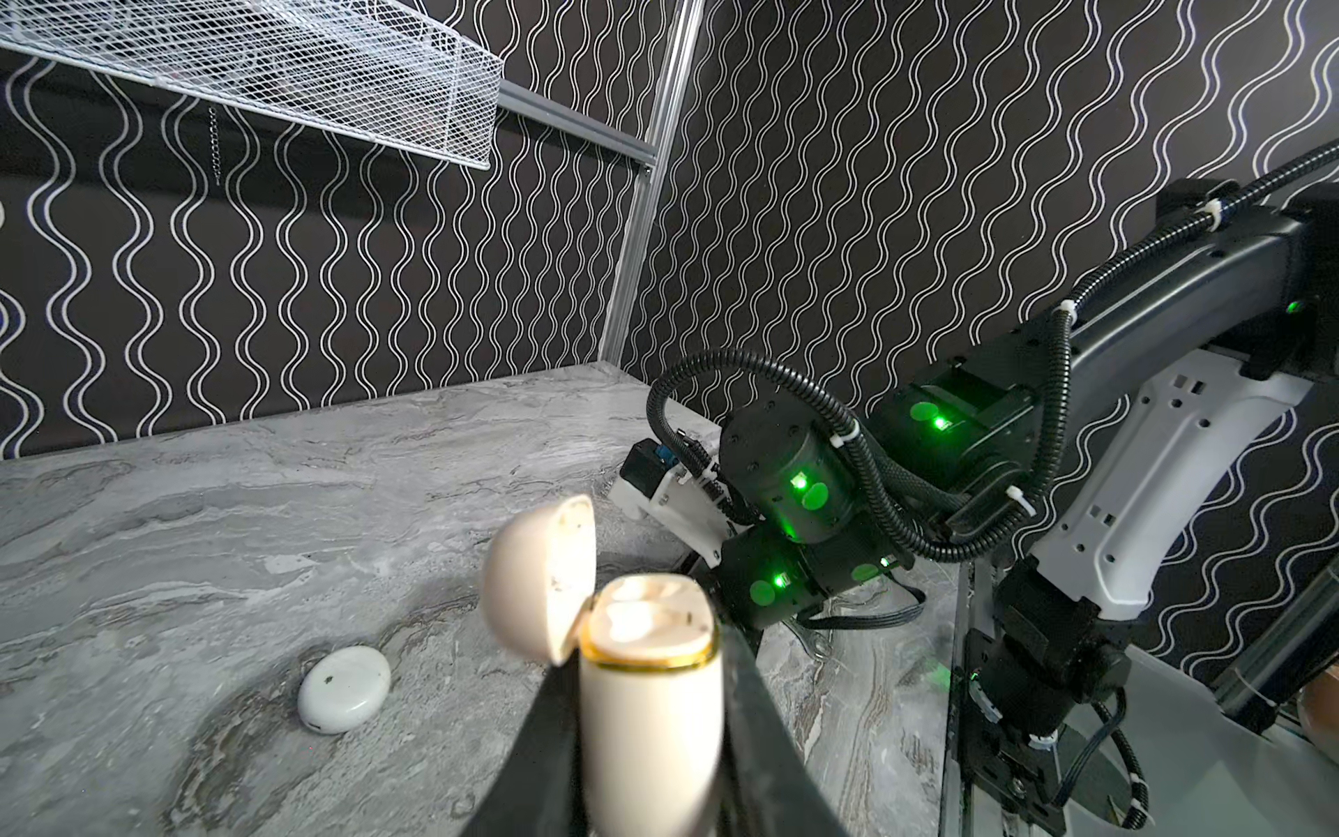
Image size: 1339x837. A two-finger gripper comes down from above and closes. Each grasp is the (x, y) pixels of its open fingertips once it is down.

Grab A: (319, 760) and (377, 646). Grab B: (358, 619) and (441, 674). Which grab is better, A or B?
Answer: A

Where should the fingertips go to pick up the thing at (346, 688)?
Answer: [[276, 714], [407, 680]]

